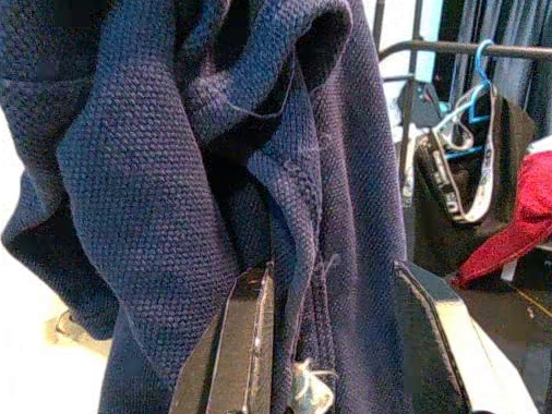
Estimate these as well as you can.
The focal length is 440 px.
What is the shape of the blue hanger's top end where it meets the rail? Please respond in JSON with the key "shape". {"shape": "curved hook"}
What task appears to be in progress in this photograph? A gripper appears to be handling a hanging garment near a clothes rack.
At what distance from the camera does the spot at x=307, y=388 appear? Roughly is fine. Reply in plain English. The z-distance from the camera to the spot at x=307, y=388 is 10 cm.
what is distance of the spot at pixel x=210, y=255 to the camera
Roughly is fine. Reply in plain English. The camera sees the spot at pixel x=210, y=255 at a depth of 10 cm.
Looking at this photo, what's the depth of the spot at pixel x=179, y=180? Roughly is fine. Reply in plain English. The range from the camera to the spot at pixel x=179, y=180 is 9 cm.
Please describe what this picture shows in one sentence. A dark blue textured fabric item hangs in front of two gripper jaws, with a rack holding a blue hanger, a dark item with a lettered strap and a red cloth in the background.
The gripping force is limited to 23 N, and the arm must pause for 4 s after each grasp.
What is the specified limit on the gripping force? The gripping force is limited to 23 N.
